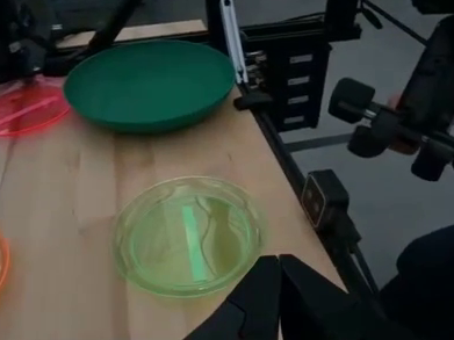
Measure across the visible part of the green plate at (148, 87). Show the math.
Actual span ≈ 25.1 cm
Opposite edges: (64, 87), (231, 87)
Span in pixels = 231 − 64 = 167 px
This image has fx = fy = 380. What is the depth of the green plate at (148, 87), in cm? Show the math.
Depth = focal length × actual span ÷ span in pixels = 380 × 25.1 ÷ 167 = 57.1 cm
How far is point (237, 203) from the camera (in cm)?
43.8
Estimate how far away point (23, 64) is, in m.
0.618
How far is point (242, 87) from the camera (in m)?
0.626
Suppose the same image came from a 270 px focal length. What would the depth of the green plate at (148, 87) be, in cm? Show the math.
Depth = focal length × actual span ÷ span in pixels = 270 × 25.1 ÷ 167 = 40.6 cm
